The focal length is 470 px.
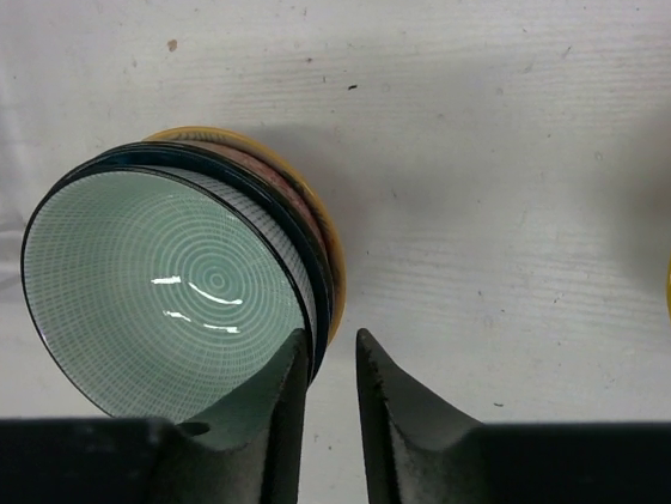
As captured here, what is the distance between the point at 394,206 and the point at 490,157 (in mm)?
50

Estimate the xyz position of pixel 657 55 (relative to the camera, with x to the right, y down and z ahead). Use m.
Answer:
(0.127, -0.077, 0.187)

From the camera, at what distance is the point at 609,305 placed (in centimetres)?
21.9

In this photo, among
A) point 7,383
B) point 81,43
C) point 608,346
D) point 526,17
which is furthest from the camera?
point 7,383

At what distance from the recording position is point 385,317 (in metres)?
0.250

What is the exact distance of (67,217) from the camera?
6.68 inches

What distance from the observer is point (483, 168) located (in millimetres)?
216

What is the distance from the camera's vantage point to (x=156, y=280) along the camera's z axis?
205 mm

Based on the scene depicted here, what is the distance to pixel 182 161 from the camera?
0.522ft

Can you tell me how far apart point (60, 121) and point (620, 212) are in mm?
291

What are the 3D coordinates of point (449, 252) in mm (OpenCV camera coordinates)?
(56, 0, 231)

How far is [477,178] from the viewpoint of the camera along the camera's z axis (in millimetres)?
218

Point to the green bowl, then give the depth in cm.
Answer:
(166,289), 20.8 cm

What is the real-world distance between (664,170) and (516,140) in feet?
0.203

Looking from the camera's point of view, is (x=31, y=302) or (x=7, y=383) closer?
(x=31, y=302)

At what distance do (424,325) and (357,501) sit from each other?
0.438ft

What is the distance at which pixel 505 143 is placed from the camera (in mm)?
210

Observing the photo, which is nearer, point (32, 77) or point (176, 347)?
point (176, 347)
